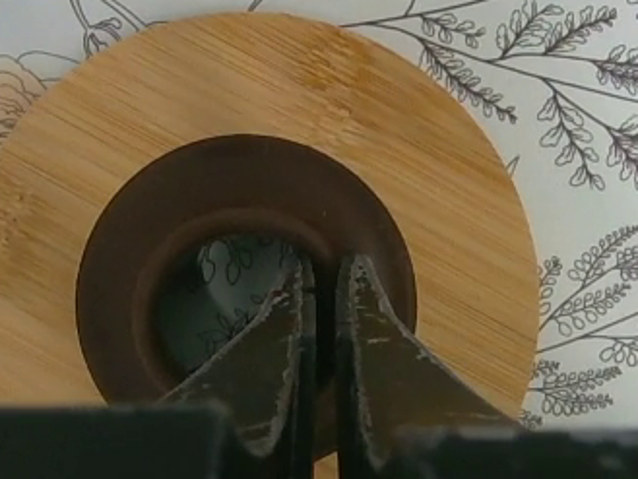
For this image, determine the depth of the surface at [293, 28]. approx. 151 millimeters
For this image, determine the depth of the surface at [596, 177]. approx. 163 millimeters
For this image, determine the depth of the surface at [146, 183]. approx. 148 millimeters
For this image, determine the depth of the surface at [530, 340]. approx. 156 millimeters
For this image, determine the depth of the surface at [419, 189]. approx. 154 millimeters
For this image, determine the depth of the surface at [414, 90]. approx. 152 millimeters
